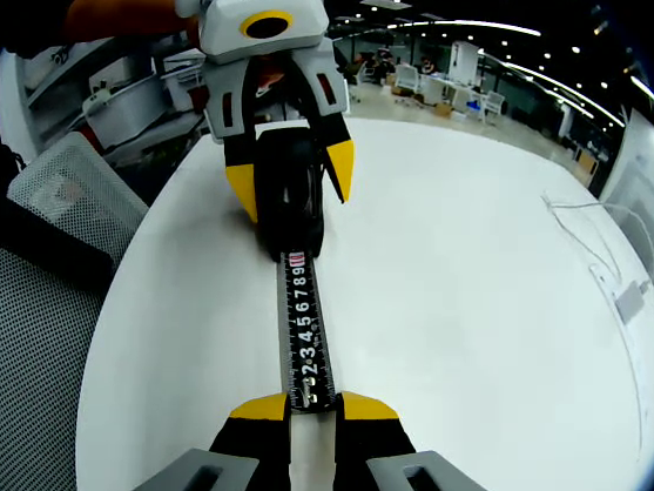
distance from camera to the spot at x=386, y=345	142 mm.
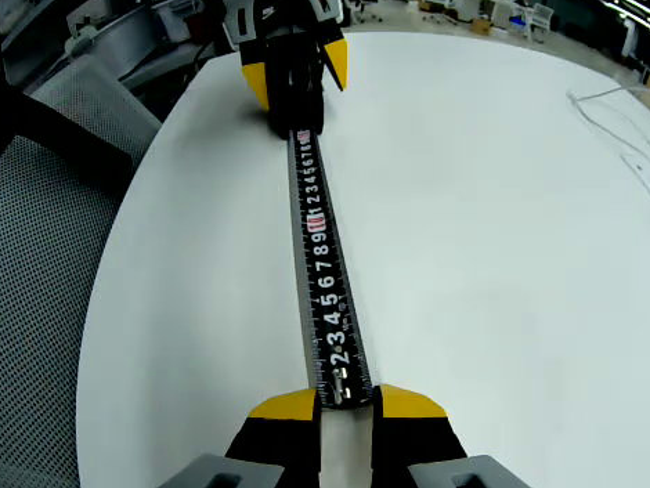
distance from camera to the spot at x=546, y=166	204 mm.
